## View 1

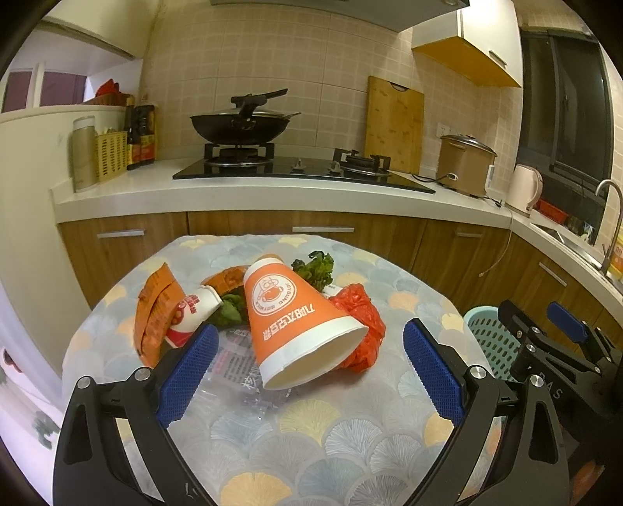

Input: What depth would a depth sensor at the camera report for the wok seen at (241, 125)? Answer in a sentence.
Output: The wok seen at (241, 125) lies at roughly 53.0 centimetres from the camera.
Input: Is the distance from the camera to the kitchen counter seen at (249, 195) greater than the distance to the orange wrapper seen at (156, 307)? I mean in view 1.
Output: yep
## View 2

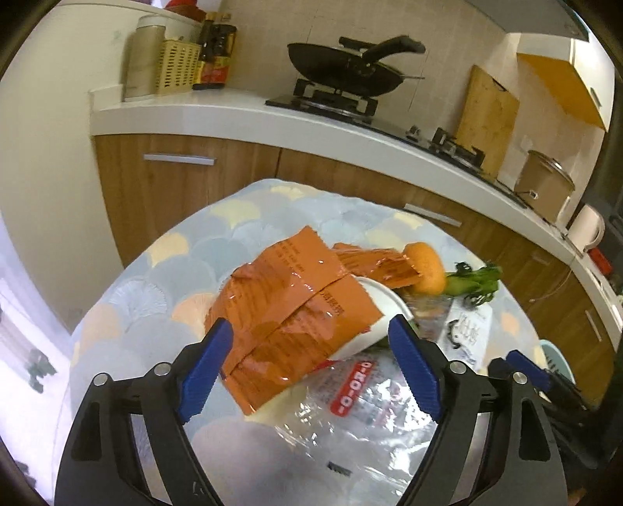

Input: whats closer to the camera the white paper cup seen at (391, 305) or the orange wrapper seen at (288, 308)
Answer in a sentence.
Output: The nearer to the camera, of the white paper cup seen at (391, 305) and the orange wrapper seen at (288, 308), is the orange wrapper.
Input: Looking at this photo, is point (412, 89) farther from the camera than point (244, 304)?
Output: yep
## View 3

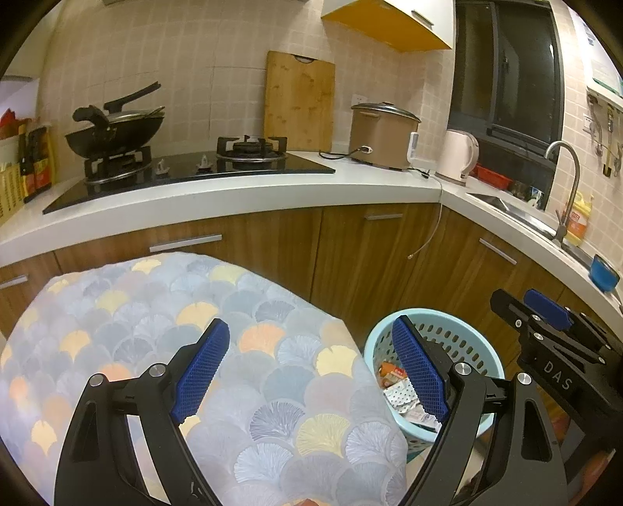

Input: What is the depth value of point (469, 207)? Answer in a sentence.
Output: The distance between the camera and point (469, 207) comes out to 61.0 centimetres.
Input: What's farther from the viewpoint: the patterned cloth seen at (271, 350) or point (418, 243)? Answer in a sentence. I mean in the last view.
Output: Out of the patterned cloth seen at (271, 350) and point (418, 243), the one further from the camera is point (418, 243).
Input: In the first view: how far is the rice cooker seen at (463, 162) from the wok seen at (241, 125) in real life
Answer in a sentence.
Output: The estimated distance from the rice cooker seen at (463, 162) to the wok seen at (241, 125) is 83.6 centimetres.
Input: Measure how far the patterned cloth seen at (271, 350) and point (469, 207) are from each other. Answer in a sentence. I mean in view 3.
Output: Point (469, 207) lies at a distance from the patterned cloth seen at (271, 350) of about 68.5 centimetres.
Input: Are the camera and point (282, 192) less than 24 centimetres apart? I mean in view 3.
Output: nope
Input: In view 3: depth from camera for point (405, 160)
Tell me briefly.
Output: The photo places point (405, 160) at a depth of 79.5 centimetres.
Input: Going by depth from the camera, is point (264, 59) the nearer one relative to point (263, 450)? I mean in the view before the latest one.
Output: nope
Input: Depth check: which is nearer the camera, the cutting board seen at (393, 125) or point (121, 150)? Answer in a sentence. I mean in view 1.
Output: Of the cutting board seen at (393, 125) and point (121, 150), the lower depth value goes to point (121, 150).
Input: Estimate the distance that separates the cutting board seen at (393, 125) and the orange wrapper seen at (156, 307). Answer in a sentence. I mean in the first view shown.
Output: Between the cutting board seen at (393, 125) and the orange wrapper seen at (156, 307), the distance is 113.8 centimetres.
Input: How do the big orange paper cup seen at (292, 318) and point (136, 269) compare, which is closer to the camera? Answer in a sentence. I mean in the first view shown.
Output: When the big orange paper cup seen at (292, 318) and point (136, 269) are compared by distance to the camera, the closer is the big orange paper cup seen at (292, 318).
